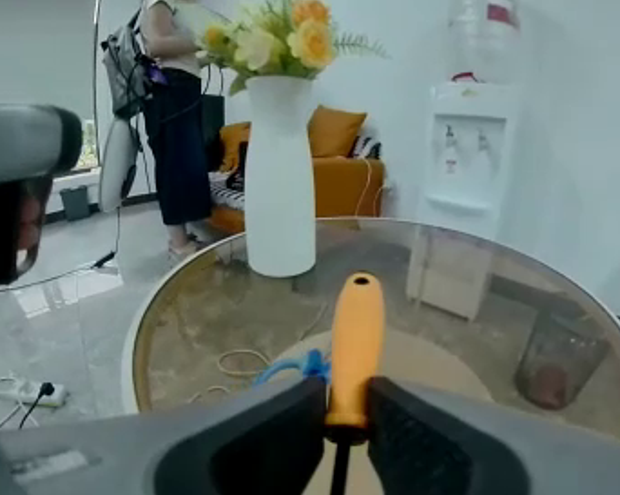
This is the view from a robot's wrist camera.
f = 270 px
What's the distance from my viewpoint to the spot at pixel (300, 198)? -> 32.6 cm
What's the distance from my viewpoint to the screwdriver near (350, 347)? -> 11.2 cm
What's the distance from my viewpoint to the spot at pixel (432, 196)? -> 89.0 cm
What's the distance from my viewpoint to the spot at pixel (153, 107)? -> 105.1 cm
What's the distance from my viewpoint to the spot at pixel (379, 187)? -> 135.0 cm
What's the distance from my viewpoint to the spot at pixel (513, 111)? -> 62.8 cm
